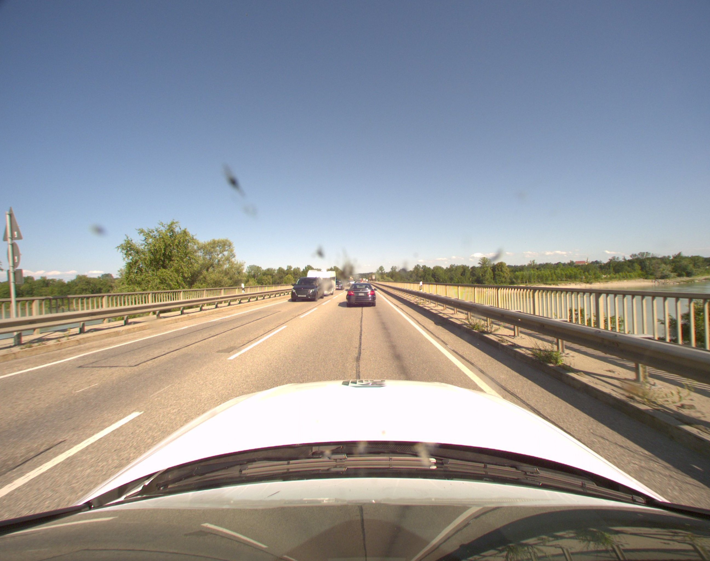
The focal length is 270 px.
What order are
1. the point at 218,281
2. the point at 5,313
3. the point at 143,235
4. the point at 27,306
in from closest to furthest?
1. the point at 5,313
2. the point at 27,306
3. the point at 143,235
4. the point at 218,281

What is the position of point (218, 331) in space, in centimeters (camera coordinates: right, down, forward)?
(-438, 159, 819)

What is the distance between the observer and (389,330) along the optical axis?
7.76 metres

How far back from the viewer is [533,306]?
7.09 metres

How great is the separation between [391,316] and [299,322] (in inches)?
137

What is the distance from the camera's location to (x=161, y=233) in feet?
55.5

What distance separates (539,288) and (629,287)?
2371 millimetres

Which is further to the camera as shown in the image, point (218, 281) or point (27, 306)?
point (218, 281)

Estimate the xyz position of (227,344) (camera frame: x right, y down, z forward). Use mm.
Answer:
(-3241, 1578, 6503)

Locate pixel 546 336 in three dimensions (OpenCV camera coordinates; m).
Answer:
(3.87, 1.19, 5.51)

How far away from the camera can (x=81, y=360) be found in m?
5.31

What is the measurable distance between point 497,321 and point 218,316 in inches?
427

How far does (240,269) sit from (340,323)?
648 inches

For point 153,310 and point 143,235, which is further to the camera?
point 143,235

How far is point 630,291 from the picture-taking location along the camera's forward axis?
14.6ft

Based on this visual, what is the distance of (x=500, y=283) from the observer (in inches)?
346

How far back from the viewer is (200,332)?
8.03 meters

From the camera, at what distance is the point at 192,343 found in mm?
6627

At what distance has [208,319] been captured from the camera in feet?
35.6

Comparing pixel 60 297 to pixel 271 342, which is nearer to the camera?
pixel 271 342

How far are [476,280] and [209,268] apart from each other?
21.5 metres

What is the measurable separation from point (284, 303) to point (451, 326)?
1253 centimetres

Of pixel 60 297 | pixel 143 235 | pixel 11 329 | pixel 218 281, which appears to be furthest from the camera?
pixel 218 281
